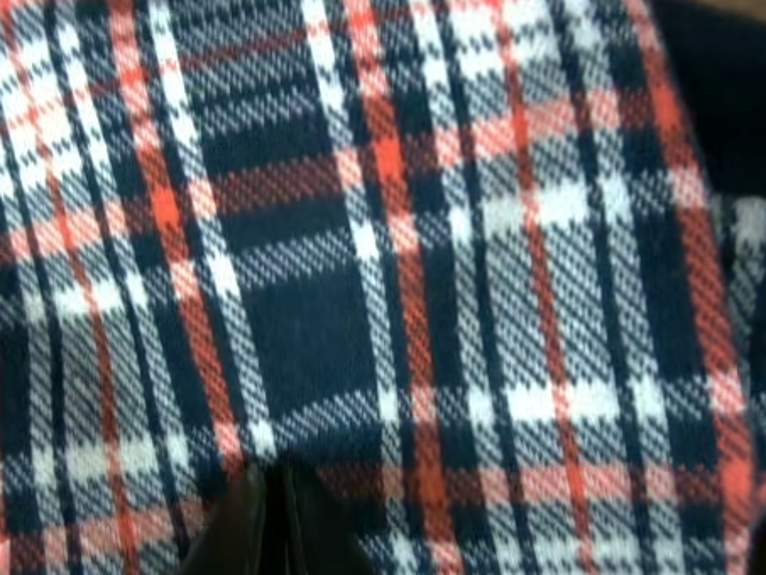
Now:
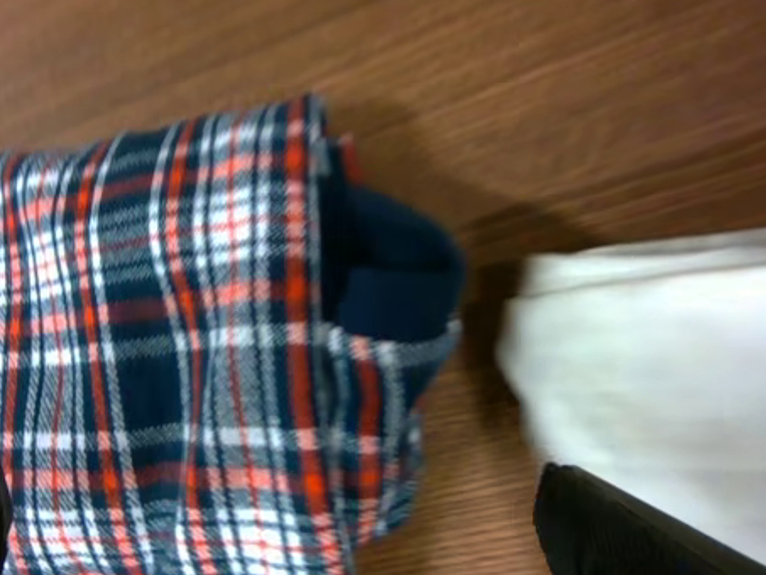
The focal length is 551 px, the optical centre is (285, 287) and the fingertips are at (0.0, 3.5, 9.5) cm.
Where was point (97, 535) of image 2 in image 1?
out of view
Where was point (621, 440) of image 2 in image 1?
out of view
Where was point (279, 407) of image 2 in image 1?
[655, 337]
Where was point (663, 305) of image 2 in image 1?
out of view
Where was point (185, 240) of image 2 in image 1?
[392, 32]
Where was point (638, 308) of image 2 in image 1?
out of view
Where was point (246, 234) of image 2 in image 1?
[537, 10]
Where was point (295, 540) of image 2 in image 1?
out of view
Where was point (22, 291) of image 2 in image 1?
out of view
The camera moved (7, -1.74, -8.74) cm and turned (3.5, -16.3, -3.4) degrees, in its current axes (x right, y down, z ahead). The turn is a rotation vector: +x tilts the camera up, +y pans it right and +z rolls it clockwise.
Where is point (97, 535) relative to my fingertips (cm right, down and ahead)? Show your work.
In image 1: out of view, so can't triangulate
Depth by eye ~ 16.9 cm
Right of the camera = (x - centre x) * depth / focal length = (97 - 285) * 16.9 / 551 = -5.8 cm
Down from the camera = (y - centre y) * depth / focal length = (535 - 287) * 16.9 / 551 = 7.6 cm
Offset = (right, down, depth) - fingertips = (-5.8, 7.6, 16.9) - (0.0, 3.5, 9.5) = (-5.8, 4.1, 7.4) cm
Would the fingertips close on that exact spot? no
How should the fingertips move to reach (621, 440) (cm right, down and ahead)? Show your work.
In image 1: out of view, so can't triangulate
Depth by eye ~ 13.0 cm
Right of the camera = (x - centre x) * depth / focal length = (621 - 285) * 13.0 / 551 = 7.9 cm
Down from the camera = (y - centre y) * depth / focal length = (440 - 287) * 13.0 / 551 = 3.6 cm
Offset = (right, down, depth) - fingertips = (7.9, 3.6, 13.0) - (0.0, 3.5, 9.5) = (7.9, 0.1, 3.5) cm
Would the fingertips close on that exact spot? no
